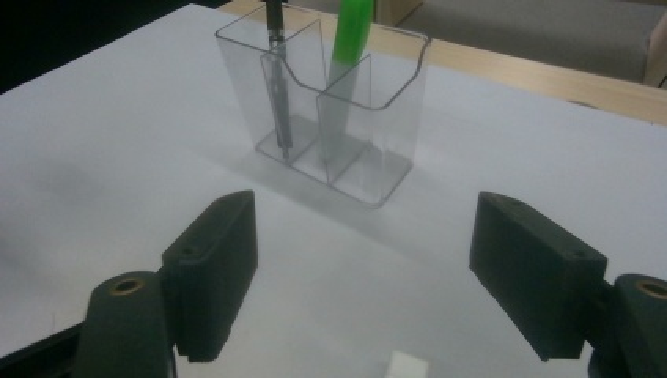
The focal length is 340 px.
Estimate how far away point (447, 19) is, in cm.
195.0
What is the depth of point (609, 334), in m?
0.061
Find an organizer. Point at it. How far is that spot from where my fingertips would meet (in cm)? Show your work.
Where the fingertips would meet: pixel (359, 209), depth ≈ 11.2 cm
Organizer: pixel (332, 122), depth ≈ 20.8 cm
Forward = object depth - fingertip depth = 20.8 - 11.2 = 9.6 cm
Right of the fingertips ≈ -0.9 cm
Down from the fingertips ≈ -4.7 cm
Total distance = √(forward² + right² + down²) = √(9.6² + (-0.9)² + (-4.7)²) = 10.7 cm
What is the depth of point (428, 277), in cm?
21.0
